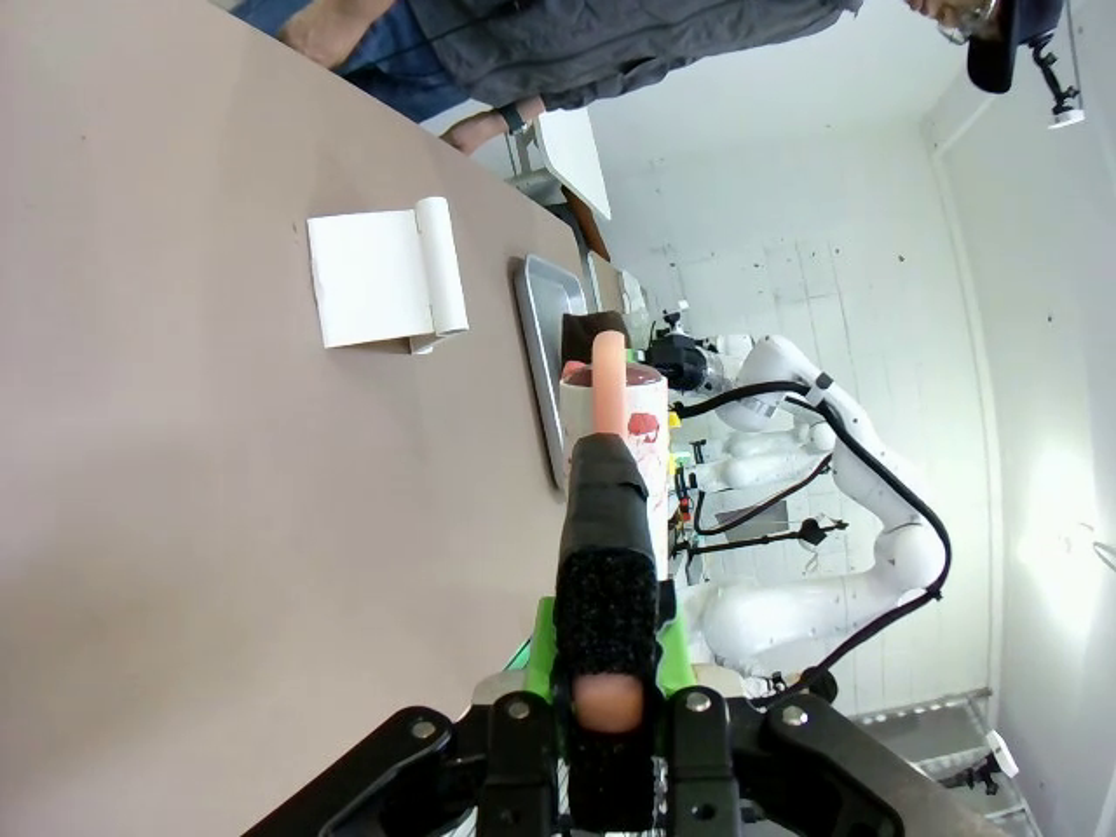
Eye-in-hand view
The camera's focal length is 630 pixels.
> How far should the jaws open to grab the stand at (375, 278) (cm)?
I'd say 11.1 cm.
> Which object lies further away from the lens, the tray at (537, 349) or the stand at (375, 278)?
The tray, it's more distant.
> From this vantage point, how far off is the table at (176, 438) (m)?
Roughly 0.304 m.
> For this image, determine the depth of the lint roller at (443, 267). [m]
I'd say 0.469 m.
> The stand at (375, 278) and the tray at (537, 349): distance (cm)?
Estimated: 40.2 cm.
